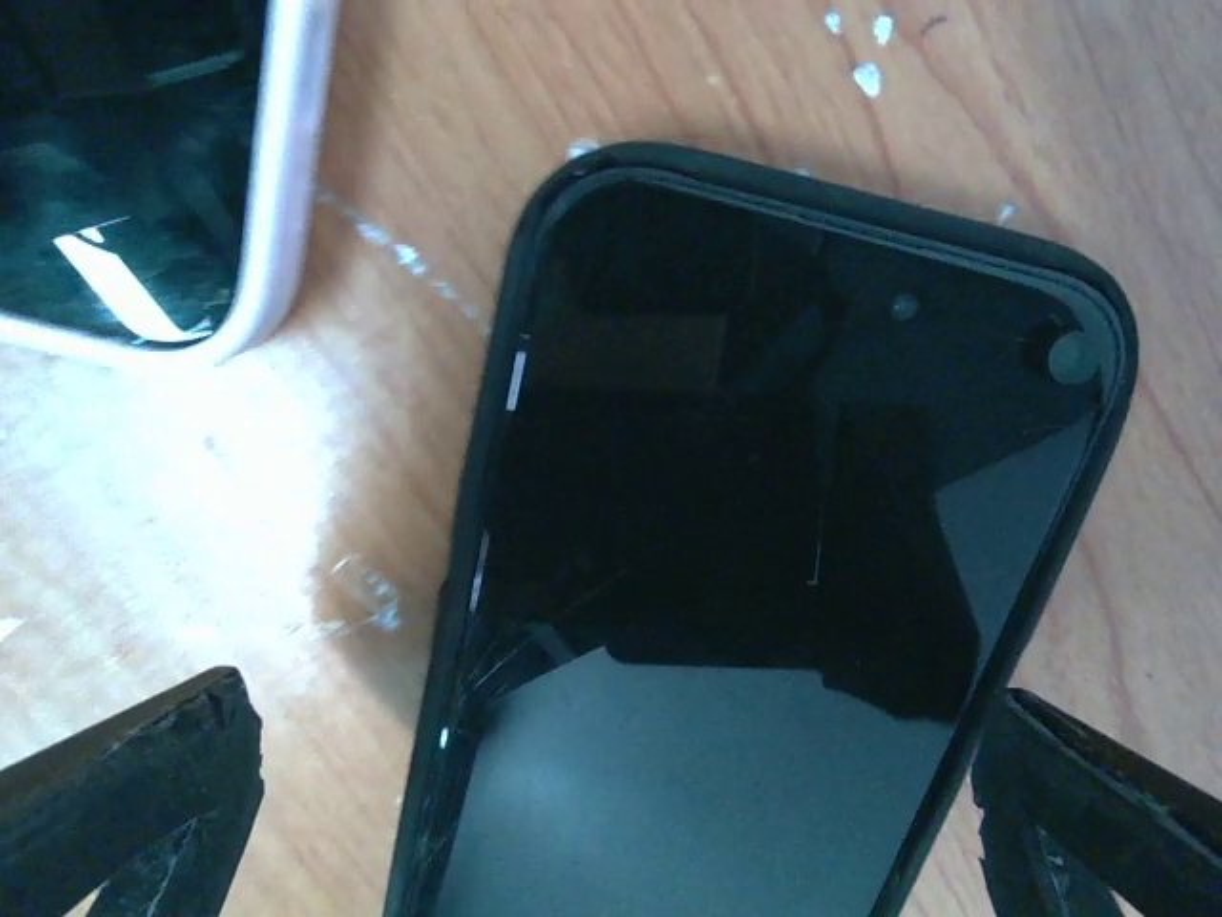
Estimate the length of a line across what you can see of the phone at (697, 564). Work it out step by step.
Actual size ≈ 7.9 cm
Endpoints: (456, 515), (1029, 633)
Size in pixels = √((1029 − 456)² + (633 − 515)²) = 585 px
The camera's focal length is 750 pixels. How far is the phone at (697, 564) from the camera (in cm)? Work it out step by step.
Depth = focal length × actual size / size in pixels = 750 × 7.9 / 585 = 10.1 cm
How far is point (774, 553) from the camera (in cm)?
9.7
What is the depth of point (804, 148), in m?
0.090
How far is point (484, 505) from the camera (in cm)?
9.5
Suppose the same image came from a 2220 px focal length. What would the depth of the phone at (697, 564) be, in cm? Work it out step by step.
Depth = focal length × actual size / size in pixels = 2220 × 7.9 / 585 = 30.0 cm
